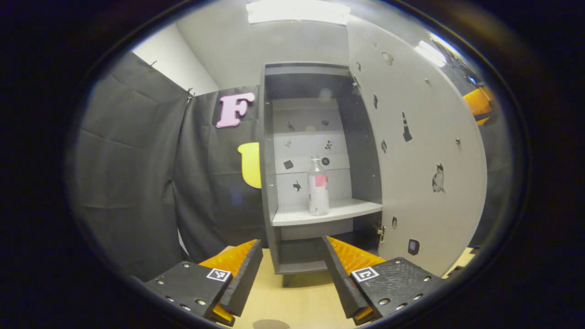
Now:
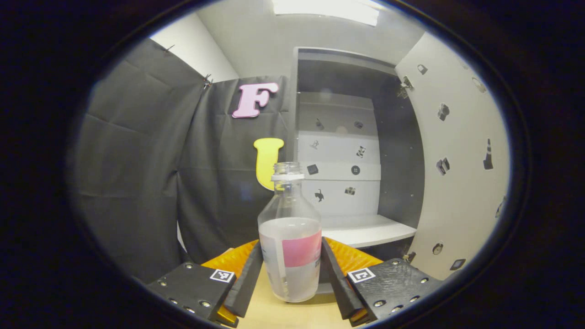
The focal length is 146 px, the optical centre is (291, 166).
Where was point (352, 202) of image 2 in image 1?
[326, 188]
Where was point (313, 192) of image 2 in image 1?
[291, 184]
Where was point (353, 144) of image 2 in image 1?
[321, 139]
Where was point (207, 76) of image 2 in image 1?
[189, 90]
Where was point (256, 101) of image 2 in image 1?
[236, 111]
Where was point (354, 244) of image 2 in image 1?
[325, 217]
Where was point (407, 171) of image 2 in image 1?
[367, 155]
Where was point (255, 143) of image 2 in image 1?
[238, 148]
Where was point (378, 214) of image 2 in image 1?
[352, 197]
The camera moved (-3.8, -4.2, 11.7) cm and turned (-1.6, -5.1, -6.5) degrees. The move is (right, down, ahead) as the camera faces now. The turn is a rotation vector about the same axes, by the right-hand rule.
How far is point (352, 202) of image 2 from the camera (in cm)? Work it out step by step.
Same point in image 1: (326, 188)
Lens distortion: too large to triangulate
Depth ≈ 57.3 cm
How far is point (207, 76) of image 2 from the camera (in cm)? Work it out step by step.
Same point in image 1: (189, 90)
Lens distortion: too large to triangulate
Depth ≈ 96.4 cm
